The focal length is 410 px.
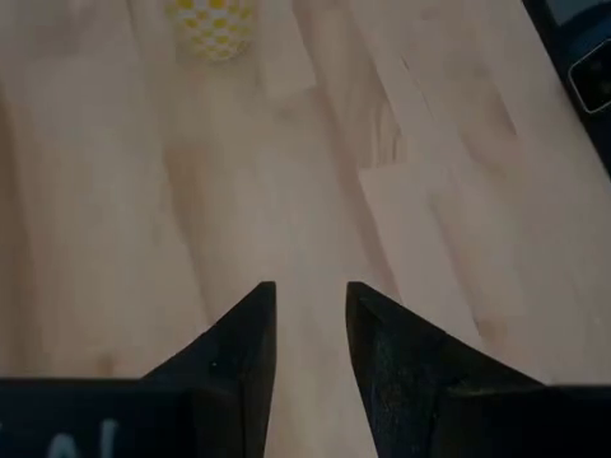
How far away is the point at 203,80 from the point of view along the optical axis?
33.3 centimetres

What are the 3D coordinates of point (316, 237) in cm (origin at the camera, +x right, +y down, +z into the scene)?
(0.8, 0.6, 31.3)

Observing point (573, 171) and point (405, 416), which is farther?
point (573, 171)

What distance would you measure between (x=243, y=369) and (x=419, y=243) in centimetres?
27.6

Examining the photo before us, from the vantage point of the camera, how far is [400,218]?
323mm

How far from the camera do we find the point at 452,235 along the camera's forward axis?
0.324 meters

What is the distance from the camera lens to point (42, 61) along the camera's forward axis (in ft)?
1.060

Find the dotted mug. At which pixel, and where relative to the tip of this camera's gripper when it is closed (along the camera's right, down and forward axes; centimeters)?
(210,26), offset (-6.7, -15.6, 16.2)

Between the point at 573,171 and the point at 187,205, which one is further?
the point at 573,171

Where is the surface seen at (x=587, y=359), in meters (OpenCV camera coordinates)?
(0.207, 0.096, 0.312)

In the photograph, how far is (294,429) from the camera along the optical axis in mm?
280

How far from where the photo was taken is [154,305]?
0.289m

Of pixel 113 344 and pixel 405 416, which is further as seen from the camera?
pixel 113 344

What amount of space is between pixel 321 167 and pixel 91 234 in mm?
182

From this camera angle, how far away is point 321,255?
12.21 inches

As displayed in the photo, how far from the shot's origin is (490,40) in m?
0.368

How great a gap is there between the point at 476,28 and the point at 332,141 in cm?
17.0

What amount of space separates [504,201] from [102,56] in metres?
0.346
